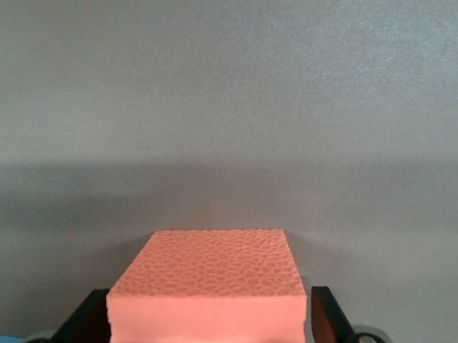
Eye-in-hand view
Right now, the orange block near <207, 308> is 6.6 centimeters from the gripper tips.
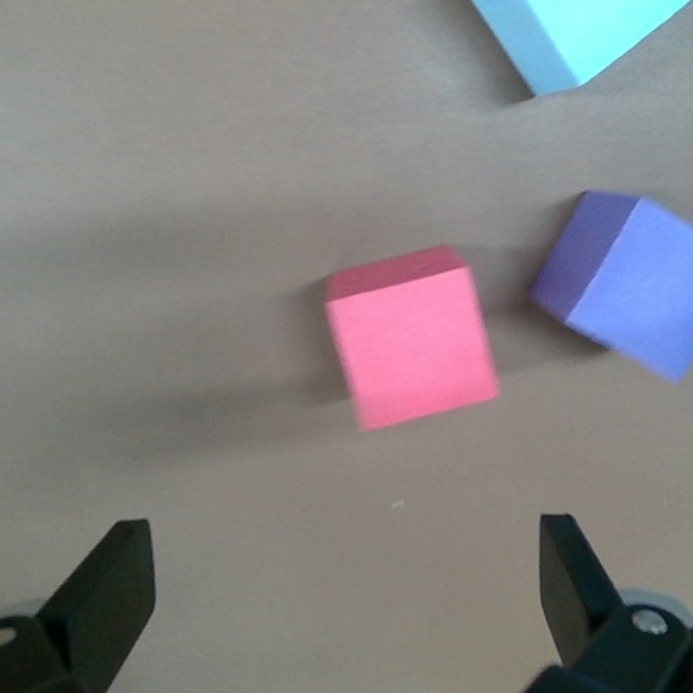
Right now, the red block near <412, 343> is 12.0 centimeters from the gripper tips.
